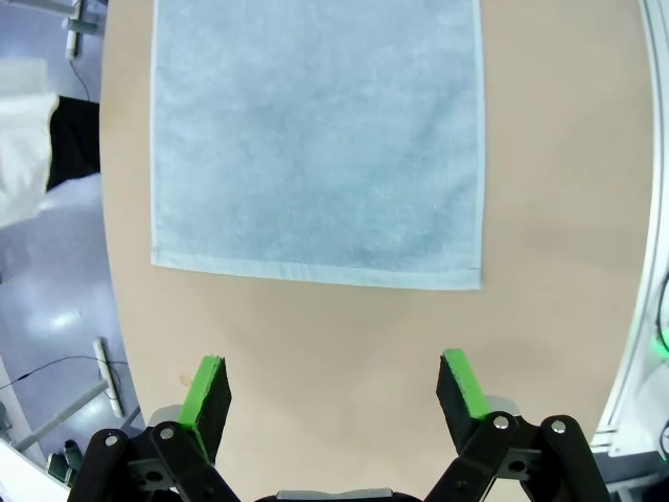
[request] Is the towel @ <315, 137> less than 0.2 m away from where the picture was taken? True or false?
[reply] False.
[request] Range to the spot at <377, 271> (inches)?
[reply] 13 in.
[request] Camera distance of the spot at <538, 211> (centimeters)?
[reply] 29 cm.
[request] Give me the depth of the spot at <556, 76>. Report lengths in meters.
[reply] 0.26 m.
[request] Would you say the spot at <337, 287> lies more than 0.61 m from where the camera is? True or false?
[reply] False.
